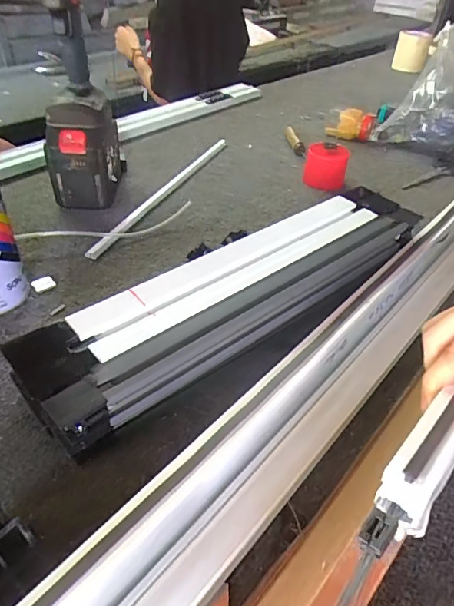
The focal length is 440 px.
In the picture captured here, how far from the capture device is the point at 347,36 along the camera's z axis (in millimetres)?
1981

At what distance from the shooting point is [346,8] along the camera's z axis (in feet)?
6.60

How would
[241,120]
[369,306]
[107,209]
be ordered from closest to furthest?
[369,306] < [107,209] < [241,120]

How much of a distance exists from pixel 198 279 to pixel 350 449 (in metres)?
0.19

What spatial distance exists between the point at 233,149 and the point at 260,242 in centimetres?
39.1

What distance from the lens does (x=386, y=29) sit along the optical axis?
2.21 m

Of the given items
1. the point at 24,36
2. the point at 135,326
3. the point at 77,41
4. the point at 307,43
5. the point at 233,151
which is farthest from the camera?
the point at 307,43

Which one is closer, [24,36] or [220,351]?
[220,351]

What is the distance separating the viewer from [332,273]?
1.418 ft

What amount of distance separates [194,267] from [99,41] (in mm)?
1330

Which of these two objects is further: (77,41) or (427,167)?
(427,167)

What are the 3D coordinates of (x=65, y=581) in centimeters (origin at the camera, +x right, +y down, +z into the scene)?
(-8.4, 14.4, 22.7)

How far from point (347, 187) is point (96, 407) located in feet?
1.82

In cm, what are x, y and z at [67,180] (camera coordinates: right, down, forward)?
(-20.0, -15.4, 55.5)

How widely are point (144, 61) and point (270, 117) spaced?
1.467 ft

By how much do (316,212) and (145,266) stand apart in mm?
204

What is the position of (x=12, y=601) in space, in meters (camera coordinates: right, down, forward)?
(-0.119, 0.165, 0.242)

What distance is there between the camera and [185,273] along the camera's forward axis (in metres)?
0.39

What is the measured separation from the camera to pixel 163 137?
747 millimetres

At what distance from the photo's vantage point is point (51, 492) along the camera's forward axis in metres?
0.30

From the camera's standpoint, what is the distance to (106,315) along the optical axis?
342 millimetres

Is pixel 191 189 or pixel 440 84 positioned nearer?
pixel 191 189

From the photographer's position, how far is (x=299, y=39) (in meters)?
1.81
